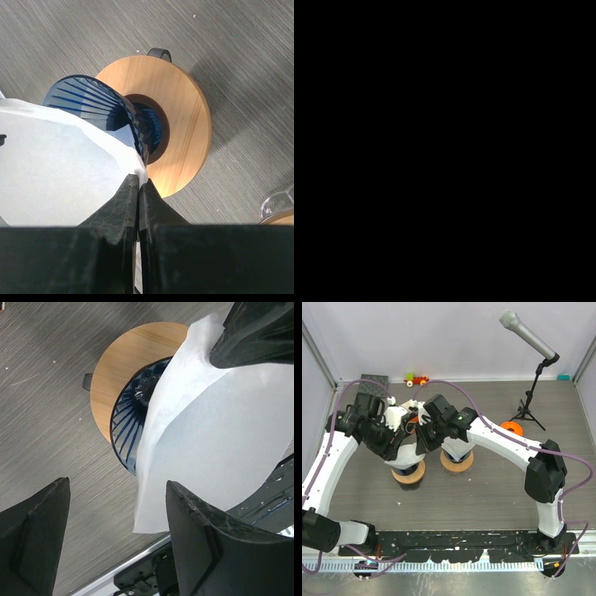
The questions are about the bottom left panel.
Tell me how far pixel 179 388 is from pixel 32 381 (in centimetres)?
22.6

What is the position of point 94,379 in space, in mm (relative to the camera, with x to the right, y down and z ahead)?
(-44, -58, 219)

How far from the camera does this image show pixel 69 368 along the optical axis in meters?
0.30

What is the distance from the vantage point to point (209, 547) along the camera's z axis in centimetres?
7.7

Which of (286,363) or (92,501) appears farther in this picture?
(92,501)

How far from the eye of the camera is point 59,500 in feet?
0.39

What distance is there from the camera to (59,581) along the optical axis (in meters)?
0.43

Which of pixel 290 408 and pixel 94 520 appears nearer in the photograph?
pixel 290 408

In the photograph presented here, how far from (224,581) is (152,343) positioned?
0.620 ft

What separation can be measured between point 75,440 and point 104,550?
0.625ft

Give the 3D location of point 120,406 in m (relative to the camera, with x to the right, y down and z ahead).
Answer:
(-0.018, -0.029, 0.177)

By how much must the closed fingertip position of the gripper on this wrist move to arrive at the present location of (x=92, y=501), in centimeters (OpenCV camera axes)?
(-6.1, 5.6, 22.6)

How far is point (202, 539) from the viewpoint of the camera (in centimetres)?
8.3

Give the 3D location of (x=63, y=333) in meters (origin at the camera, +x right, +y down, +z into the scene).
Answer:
(-0.093, -0.129, 0.286)

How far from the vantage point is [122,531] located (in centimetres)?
40.1

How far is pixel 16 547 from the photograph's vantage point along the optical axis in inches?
2.76

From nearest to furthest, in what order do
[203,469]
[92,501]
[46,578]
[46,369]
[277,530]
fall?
[46,578], [203,469], [46,369], [92,501], [277,530]

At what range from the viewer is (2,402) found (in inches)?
12.03

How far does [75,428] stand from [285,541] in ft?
1.02

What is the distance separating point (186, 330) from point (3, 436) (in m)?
0.25

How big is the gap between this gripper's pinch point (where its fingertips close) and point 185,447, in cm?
4.4

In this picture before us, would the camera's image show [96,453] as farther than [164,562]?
No

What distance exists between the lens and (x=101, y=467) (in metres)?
0.35

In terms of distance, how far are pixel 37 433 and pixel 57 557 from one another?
24.2cm

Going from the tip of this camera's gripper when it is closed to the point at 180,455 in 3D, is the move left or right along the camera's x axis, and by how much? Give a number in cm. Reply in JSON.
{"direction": "right", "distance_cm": 3.6}

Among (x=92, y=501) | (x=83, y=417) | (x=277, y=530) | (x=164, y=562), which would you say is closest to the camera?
(x=83, y=417)

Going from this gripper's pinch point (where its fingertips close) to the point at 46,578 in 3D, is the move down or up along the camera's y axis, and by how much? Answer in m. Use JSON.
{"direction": "down", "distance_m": 0.032}
